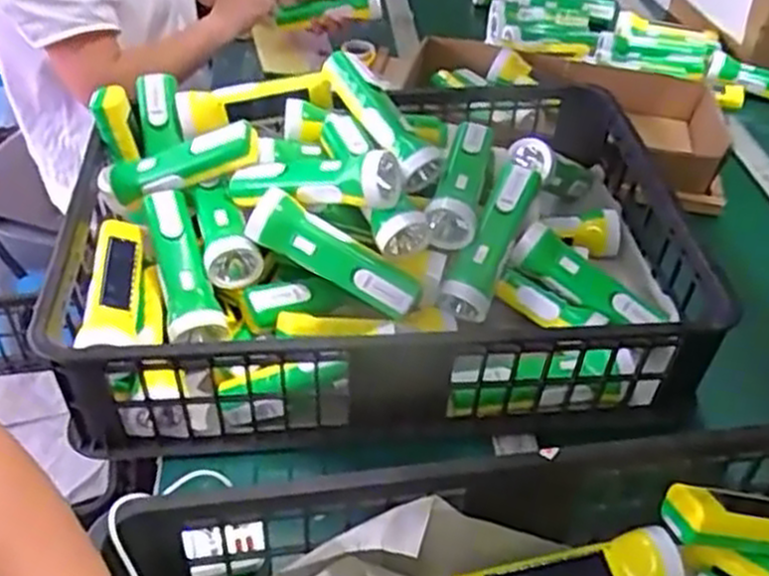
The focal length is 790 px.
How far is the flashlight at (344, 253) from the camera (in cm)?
72.3
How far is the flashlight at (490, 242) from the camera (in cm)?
79.4
